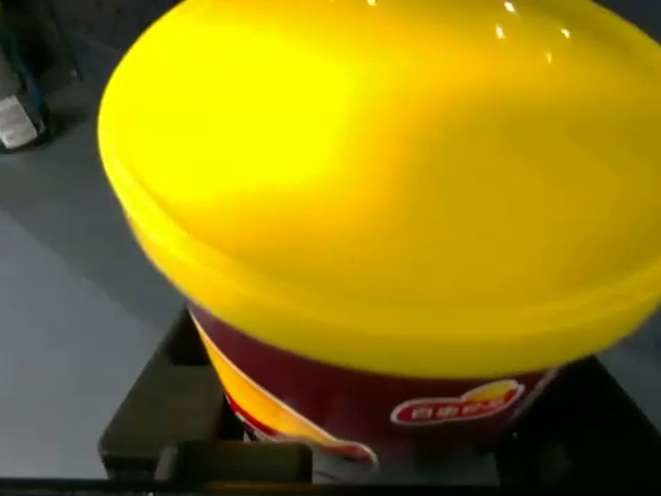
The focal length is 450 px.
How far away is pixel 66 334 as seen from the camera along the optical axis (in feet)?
0.840

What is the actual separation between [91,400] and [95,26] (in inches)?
12.32

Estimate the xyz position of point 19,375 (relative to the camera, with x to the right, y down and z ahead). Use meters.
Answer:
(-0.166, 0.068, 0.239)

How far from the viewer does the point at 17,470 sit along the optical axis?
209mm

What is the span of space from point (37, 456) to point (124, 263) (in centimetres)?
11.9

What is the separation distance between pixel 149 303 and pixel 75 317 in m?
0.043

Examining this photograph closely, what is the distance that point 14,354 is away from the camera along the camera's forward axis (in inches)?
9.70

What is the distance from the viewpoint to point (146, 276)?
0.286 metres

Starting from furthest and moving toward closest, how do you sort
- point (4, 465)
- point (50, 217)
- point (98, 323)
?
point (50, 217) > point (98, 323) > point (4, 465)

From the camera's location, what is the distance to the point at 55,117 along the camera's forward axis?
15.37 inches

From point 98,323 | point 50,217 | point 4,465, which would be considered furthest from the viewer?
point 50,217

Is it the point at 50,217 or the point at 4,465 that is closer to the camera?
the point at 4,465

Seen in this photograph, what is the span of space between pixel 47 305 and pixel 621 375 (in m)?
0.332

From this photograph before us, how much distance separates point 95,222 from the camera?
31.4 cm

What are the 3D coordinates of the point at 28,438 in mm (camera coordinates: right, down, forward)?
(-147, 93, 217)

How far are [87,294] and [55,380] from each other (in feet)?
0.184

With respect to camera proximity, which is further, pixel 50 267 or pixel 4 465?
pixel 50 267

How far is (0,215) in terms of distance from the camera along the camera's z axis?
316 mm

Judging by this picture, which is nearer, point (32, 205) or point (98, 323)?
point (98, 323)

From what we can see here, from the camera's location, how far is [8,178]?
341 millimetres

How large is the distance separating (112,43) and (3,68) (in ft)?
0.294

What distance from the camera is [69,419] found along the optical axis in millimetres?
225

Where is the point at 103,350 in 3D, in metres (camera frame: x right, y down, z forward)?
(-0.126, 0.057, 0.250)
